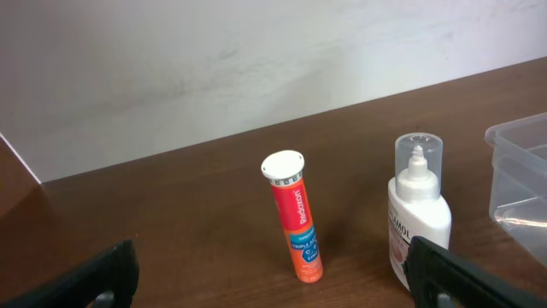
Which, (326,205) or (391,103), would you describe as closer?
(326,205)

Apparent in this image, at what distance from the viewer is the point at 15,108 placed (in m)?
0.592

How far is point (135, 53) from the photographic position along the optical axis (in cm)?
55.7

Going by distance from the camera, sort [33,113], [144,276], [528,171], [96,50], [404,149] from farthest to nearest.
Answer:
[33,113]
[96,50]
[144,276]
[528,171]
[404,149]

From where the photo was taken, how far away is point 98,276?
0.074 m

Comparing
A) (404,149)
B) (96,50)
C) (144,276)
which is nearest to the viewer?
(404,149)

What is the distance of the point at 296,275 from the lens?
28.5cm

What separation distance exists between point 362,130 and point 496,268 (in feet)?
1.011

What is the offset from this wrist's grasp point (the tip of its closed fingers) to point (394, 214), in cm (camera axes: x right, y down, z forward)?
(9.6, 1.4, 12.5)

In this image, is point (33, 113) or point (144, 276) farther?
point (33, 113)

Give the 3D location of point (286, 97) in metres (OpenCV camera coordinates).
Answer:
(0.027, -0.126, 0.616)

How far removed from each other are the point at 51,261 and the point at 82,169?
0.322m

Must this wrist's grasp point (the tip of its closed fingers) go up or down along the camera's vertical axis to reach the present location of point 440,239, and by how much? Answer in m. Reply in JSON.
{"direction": "down", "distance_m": 0.027}

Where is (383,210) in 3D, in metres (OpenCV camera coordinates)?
(0.131, 0.067, 0.333)

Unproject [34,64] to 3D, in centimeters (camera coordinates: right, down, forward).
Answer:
(-48.6, -18.2, 55.6)

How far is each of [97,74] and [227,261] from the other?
19.40 inches

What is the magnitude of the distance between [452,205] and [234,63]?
0.461 meters

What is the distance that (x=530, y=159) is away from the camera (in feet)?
0.715

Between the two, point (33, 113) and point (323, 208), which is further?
point (33, 113)

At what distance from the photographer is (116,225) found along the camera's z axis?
442 mm

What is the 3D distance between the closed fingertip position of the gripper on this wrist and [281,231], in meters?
0.256

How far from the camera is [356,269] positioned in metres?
0.275

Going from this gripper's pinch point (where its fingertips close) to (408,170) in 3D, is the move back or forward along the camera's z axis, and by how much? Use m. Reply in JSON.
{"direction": "forward", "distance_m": 0.106}

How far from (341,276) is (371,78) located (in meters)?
0.465

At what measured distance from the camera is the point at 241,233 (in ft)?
1.174

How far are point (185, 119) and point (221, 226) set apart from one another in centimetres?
33.0

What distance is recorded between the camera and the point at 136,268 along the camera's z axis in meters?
0.096
